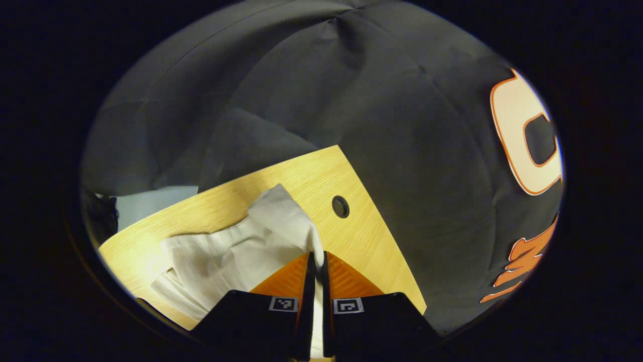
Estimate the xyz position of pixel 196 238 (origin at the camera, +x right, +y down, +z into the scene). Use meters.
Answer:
(-0.159, 0.080, 0.149)

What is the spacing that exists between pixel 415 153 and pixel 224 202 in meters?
0.413

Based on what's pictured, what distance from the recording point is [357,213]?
0.418 metres

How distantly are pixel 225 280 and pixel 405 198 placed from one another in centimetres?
45.8

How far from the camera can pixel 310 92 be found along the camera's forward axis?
34.6 centimetres

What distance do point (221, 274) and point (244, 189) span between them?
0.154 meters

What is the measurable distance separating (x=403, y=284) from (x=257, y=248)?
1.882 feet

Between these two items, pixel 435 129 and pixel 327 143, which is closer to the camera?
pixel 435 129

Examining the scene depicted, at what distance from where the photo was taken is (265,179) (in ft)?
0.912

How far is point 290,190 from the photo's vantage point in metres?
0.305

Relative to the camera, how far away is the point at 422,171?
1.129 ft

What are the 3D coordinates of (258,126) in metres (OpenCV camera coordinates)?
(-0.172, -0.180, 0.401)

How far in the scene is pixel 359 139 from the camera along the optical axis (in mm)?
414

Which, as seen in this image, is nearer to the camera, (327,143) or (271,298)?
(271,298)

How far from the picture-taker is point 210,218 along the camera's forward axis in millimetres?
183

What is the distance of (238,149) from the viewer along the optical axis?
0.434 m

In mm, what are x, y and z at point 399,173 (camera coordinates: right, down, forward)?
(209, -32, 390)

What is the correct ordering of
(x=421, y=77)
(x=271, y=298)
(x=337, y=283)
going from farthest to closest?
(x=421, y=77) > (x=337, y=283) > (x=271, y=298)

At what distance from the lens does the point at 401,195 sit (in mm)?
415

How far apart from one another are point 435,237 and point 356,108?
1.600ft

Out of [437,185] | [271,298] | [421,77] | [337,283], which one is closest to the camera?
[271,298]

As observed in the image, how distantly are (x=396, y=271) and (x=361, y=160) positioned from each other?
437 millimetres
